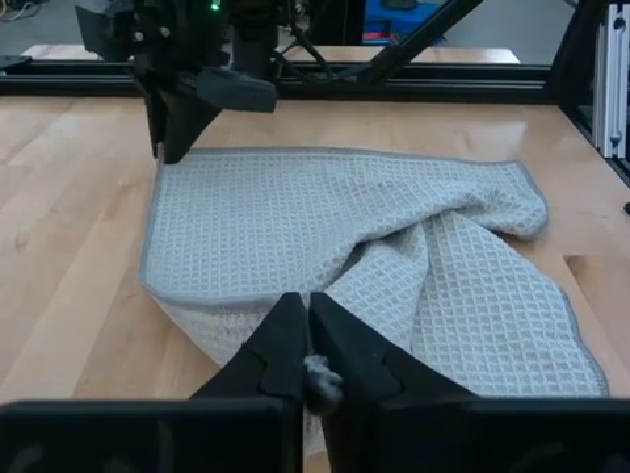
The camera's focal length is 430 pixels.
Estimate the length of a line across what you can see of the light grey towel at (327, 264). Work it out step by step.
Real span ~ 28.3 cm
Endpoints: (143, 251), (553, 282)
Span in the image = sqrt((553 - 143)**2 + (282 - 251)**2) = 411 px
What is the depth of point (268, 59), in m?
0.50
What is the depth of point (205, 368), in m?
0.26
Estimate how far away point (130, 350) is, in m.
0.27
